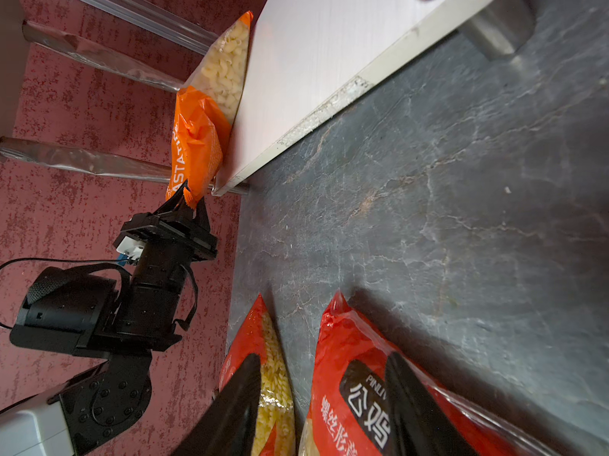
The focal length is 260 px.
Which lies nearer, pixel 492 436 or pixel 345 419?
pixel 492 436

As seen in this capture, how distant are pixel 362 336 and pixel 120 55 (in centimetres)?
53.8

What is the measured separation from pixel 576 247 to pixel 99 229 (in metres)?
0.632

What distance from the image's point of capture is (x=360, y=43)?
0.149 m

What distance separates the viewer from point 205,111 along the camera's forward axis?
1.196 feet

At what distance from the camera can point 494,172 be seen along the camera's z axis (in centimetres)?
13.7

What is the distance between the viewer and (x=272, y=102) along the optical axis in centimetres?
26.7

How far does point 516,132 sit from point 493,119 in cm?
1.5

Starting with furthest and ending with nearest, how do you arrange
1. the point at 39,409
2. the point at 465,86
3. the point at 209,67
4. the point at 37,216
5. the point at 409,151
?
the point at 37,216 > the point at 209,67 > the point at 39,409 > the point at 409,151 > the point at 465,86

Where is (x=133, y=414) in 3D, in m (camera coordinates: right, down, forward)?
(-0.163, 0.167, 0.259)

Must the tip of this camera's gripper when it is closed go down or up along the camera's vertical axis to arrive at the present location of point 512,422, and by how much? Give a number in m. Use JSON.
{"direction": "down", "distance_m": 0.041}

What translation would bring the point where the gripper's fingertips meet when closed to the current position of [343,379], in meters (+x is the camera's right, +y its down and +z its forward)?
(0.021, 0.044, 0.072)

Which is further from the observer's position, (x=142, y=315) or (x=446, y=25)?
(x=142, y=315)

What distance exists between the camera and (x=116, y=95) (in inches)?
20.12

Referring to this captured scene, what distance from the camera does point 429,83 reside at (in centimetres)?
17.9

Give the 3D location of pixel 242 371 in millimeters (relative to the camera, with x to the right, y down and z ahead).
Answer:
(-19, 43, 83)

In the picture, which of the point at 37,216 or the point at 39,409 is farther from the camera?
the point at 37,216

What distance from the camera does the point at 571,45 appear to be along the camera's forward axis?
0.113 m

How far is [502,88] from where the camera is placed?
0.137 meters

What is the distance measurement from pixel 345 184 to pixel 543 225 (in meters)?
0.160

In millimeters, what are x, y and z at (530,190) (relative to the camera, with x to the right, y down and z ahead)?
(114, -18, 123)

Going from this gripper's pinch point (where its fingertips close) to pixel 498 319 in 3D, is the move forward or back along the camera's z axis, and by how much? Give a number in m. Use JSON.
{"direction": "forward", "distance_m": 0.035}

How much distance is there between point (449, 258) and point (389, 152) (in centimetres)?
9.4

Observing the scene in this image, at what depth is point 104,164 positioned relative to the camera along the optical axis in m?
0.412

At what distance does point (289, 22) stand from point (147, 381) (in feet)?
1.200

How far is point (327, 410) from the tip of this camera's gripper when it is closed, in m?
0.105

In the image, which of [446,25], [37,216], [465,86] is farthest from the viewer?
[37,216]
